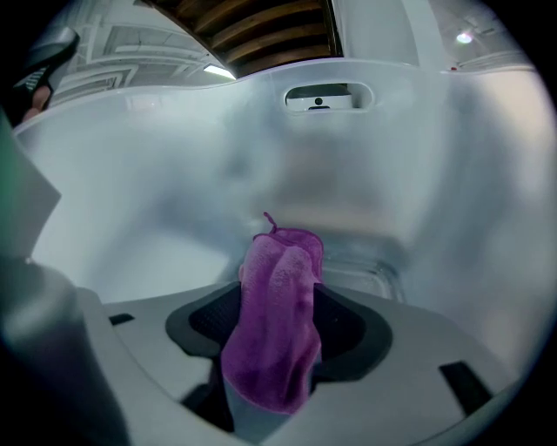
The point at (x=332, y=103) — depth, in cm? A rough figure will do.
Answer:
68
